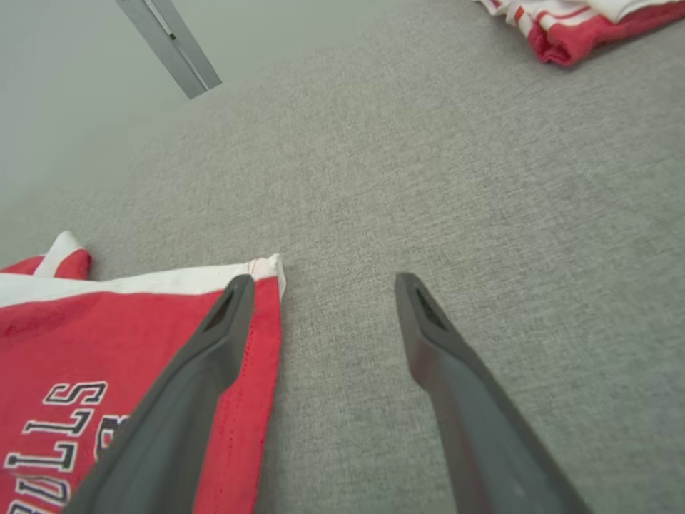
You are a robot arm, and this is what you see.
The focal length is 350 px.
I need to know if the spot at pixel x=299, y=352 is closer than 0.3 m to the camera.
Yes
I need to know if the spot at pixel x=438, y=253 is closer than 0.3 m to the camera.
Yes
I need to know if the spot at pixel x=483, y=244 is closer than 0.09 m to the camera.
No
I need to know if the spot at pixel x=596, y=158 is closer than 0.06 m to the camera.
No
